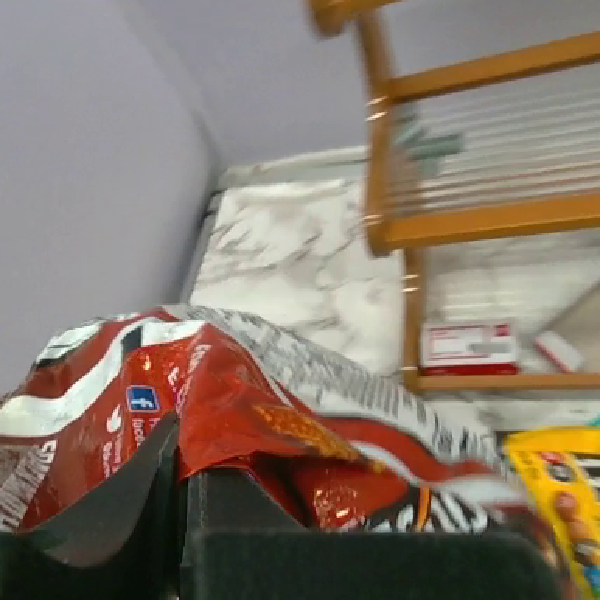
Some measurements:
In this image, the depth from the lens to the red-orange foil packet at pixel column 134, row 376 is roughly 6 inches.
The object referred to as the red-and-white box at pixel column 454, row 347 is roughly 3 inches long.
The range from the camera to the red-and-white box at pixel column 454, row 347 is 18 inches.
